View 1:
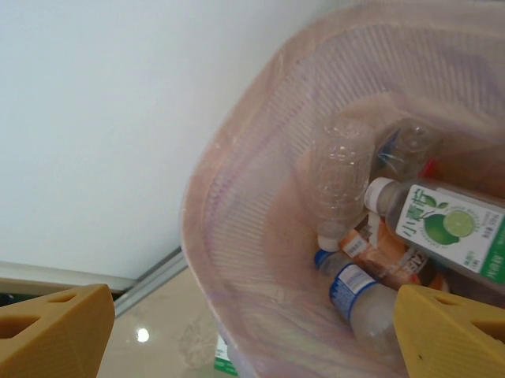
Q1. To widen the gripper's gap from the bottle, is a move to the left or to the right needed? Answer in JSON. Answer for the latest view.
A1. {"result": "left"}

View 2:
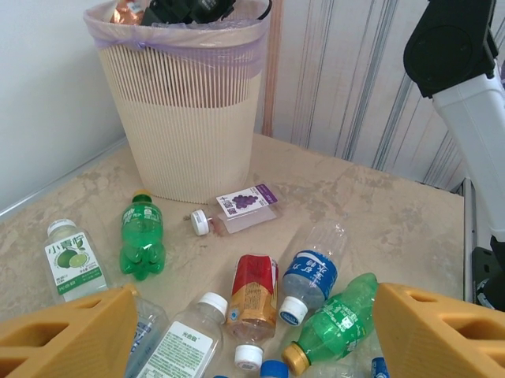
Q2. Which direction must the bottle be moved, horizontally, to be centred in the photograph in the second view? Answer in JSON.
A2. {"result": "left"}

